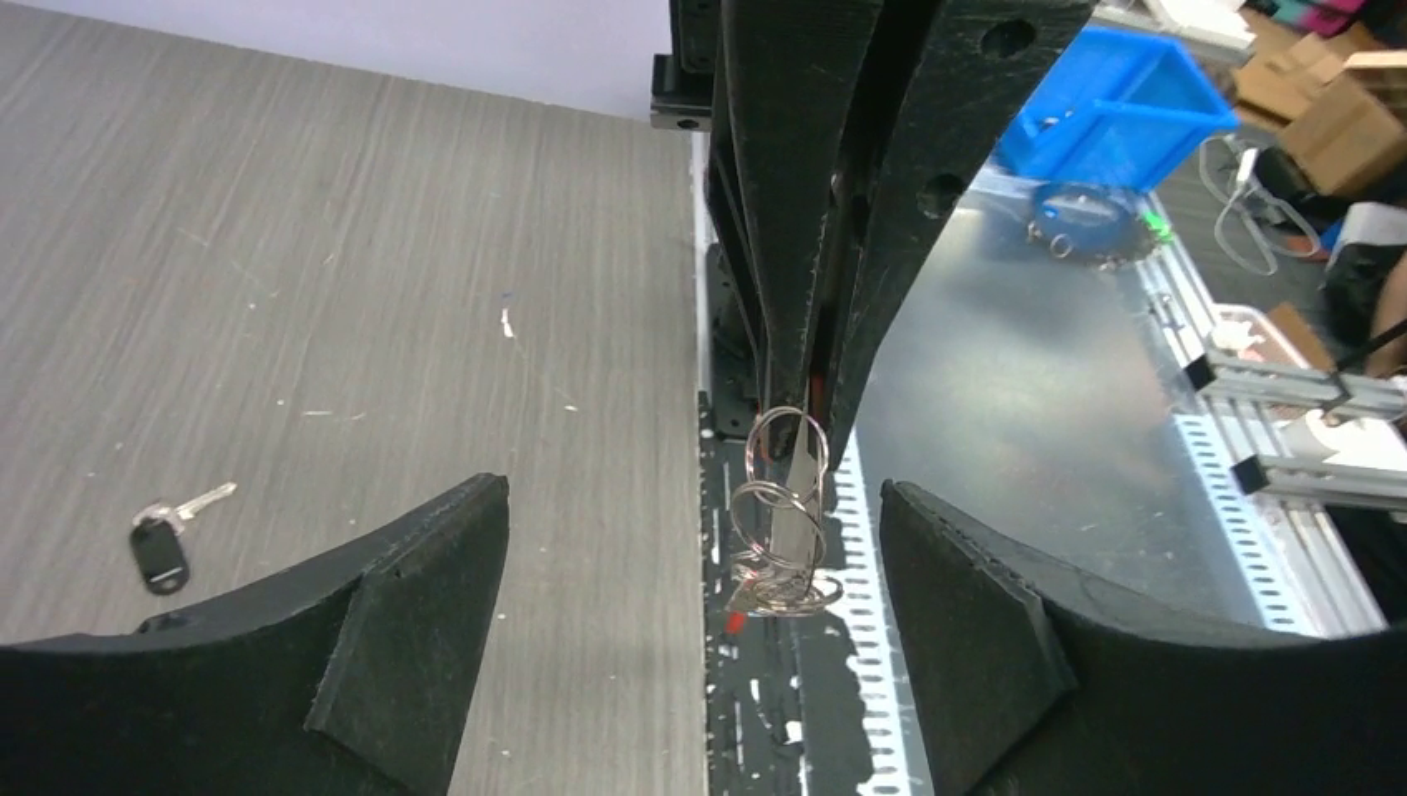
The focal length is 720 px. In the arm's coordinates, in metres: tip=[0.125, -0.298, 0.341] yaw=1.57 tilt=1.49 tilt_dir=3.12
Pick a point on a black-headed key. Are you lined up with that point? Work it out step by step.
Black-headed key: at (158, 554)
Going straight down, the gripper lands at: (581, 752)
Gap right in the image ~ -0.254 m
Gap up in the image ~ 0.093 m
Image right, in the arm's axes = (cos(yaw), sin(yaw)) = (cos(1.57), sin(1.57)) = (0.001, 1.000)
Image up, in the arm's axes = (-sin(yaw), cos(yaw)) = (-1.000, 0.001)
Move = gap right * image right + gap up * image up = -0.254 * (0.001, 1.000) + 0.093 * (-1.000, 0.001) = (-0.093, -0.254) m
New position = tip + move = (0.125, -0.298) + (-0.093, -0.254) = (0.032, -0.552) m
Length of the move = sqrt((-0.093)**2 + (-0.254)**2) = 0.270 m
Lined up (within 0.02 m)? 0.270 >= 0.02, so no
